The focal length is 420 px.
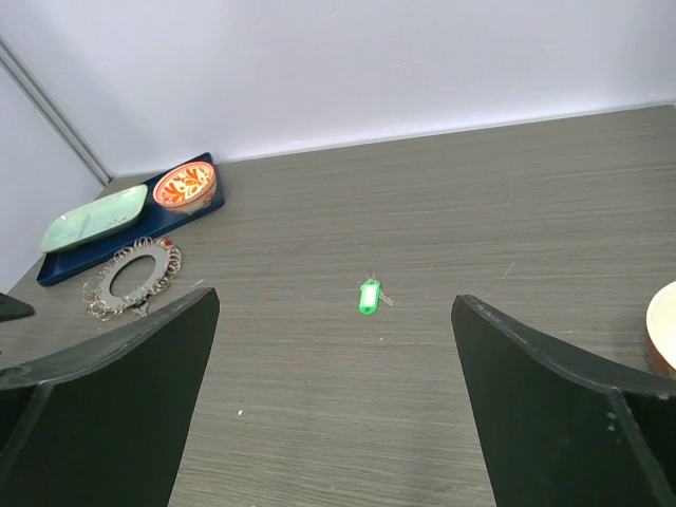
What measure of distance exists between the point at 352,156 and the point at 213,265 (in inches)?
11.96

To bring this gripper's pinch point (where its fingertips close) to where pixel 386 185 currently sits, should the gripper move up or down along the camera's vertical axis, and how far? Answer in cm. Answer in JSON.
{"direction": "up", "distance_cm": 12.4}

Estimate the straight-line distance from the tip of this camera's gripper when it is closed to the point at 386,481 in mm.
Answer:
277

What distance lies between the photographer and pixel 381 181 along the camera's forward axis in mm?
658

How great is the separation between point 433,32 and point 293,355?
518mm

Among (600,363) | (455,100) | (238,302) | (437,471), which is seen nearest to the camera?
(600,363)

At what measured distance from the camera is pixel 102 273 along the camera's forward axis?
0.707 meters

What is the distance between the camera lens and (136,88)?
0.820m

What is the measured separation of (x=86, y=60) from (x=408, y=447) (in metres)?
0.894

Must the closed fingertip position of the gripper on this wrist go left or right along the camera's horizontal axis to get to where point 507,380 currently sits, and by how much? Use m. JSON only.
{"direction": "right", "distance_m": 0.044}

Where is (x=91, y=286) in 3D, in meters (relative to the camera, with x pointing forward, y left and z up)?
(0.690, 0.417, -0.057)

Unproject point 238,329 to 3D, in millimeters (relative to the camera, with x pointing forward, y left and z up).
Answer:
(528, 129, -97)

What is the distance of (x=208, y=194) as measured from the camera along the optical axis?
71.3cm

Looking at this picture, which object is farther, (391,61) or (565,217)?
(391,61)

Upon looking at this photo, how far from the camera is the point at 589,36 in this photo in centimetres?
58.5

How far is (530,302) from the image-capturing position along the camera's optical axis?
0.434m

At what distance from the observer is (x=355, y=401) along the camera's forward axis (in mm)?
415

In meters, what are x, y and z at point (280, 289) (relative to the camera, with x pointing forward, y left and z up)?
(0.555, 0.079, -0.049)

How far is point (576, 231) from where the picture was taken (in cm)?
48.0

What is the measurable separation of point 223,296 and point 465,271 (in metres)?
0.326

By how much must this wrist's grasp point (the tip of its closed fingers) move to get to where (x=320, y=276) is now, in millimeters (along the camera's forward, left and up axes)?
(403, 22, -13)

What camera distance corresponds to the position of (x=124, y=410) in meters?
0.088

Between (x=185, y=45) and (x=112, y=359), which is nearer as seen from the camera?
(x=112, y=359)

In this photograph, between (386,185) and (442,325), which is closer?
(442,325)

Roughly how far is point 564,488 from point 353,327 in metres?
0.402

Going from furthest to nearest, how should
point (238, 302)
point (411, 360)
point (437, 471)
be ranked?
1. point (238, 302)
2. point (411, 360)
3. point (437, 471)

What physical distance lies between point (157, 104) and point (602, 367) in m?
0.924
